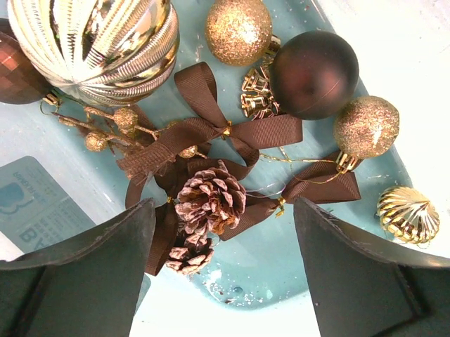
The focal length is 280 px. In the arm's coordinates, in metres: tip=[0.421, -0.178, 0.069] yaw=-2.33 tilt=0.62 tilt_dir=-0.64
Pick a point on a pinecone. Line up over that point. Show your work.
Pinecone: at (211, 200)
Spot straight below the gripper: (226, 191)
Error right in the picture ≈ -0.009 m
Error up in the picture ≈ -0.005 m
Picture right, in the arm's axes = (cos(yaw), sin(yaw)) = (cos(-2.33), sin(-2.33)) = (-0.688, -0.725)
Picture up, in the arm's axes = (-sin(yaw), cos(yaw)) = (0.725, -0.688)
Move = error right * picture right + error up * picture up = -0.009 * (-0.688, -0.725) + (-0.005) * (0.725, -0.688) = (0.003, 0.010) m
Target = tip + move = (0.421, -0.178) + (0.003, 0.010) = (0.424, -0.168) m
Length of the move = sqrt(0.003^2 + 0.010^2) = 0.010 m
Lined up before the move (within 0.02 m)? 0.010 < 0.02, so yes
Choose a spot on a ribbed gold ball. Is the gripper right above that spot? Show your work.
Ribbed gold ball: at (98, 42)
Spot straight below the gripper: (226, 191)
Error right in the picture ≈ -0.051 m
Error up in the picture ≈ 0.078 m
Picture right, in the arm's axes = (cos(yaw), sin(yaw)) = (cos(-2.33), sin(-2.33)) = (-0.688, -0.725)
Picture up, in the arm's axes = (-sin(yaw), cos(yaw)) = (0.725, -0.688)
Move = error right * picture right + error up * picture up = -0.051 * (-0.688, -0.725) + 0.078 * (0.725, -0.688) = (0.092, -0.017) m
Target = tip + move = (0.421, -0.178) + (0.092, -0.017) = (0.513, -0.195) m
Length of the move = sqrt(0.092^2 + (-0.017)^2) = 0.094 m
Lined up (within 0.02 m)? 0.094 >= 0.02, so no
